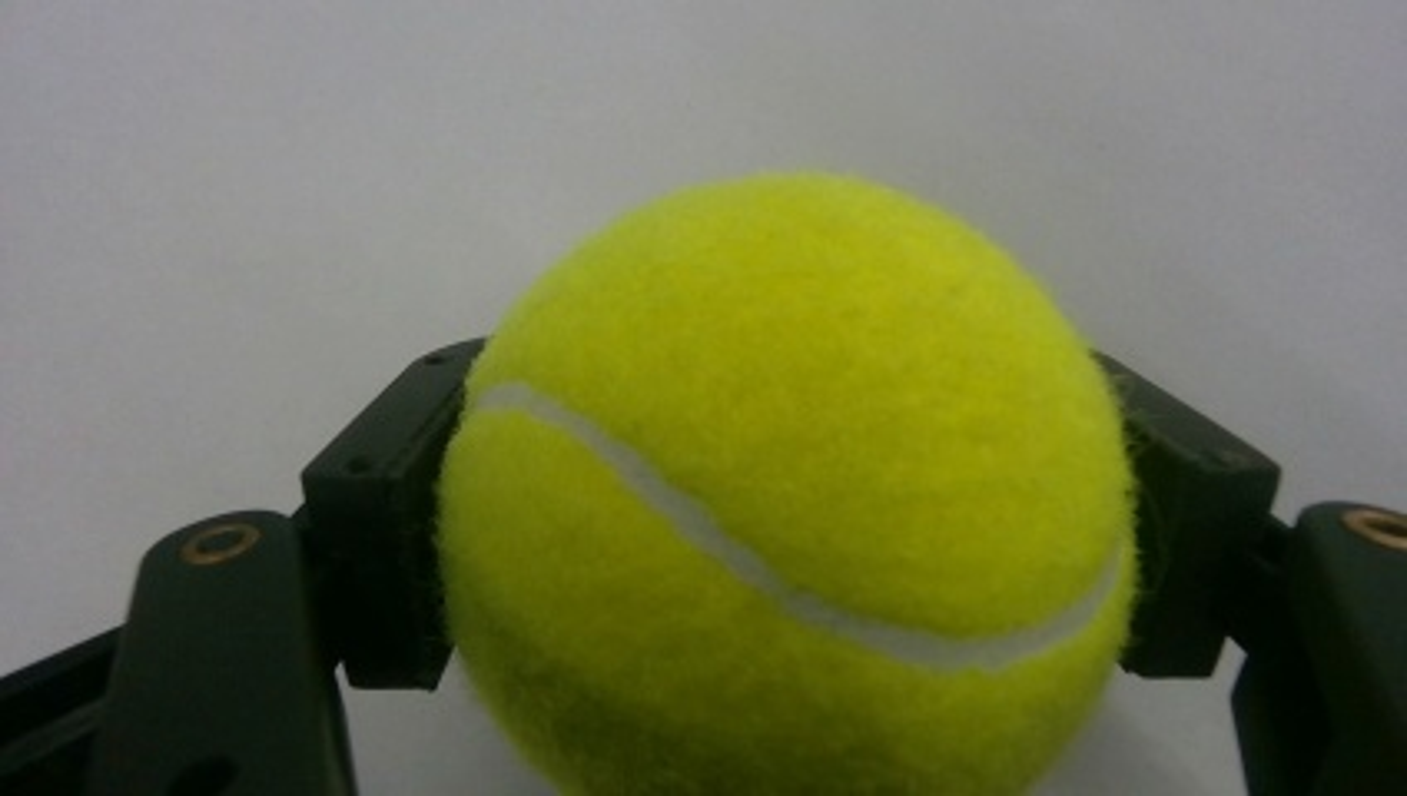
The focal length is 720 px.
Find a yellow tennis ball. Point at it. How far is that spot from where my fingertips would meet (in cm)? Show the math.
Where the fingertips would meet: at (758, 453), depth ≈ 11.2 cm
Yellow tennis ball: at (788, 515), depth ≈ 5.6 cm
Ahead = object depth - fingertip depth = 5.6 - 11.2 = -5.6 cm
Right of the fingertips ≈ -0.2 cm
Down from the fingertips ≈ 0.1 cm
Distance = √(ahead² + right² + down²) = √((-5.6)² + (-0.2)² + 0.1²) = 5.6 cm
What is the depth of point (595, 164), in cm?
13.2
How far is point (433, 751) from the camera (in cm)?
11.0
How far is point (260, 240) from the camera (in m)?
0.132
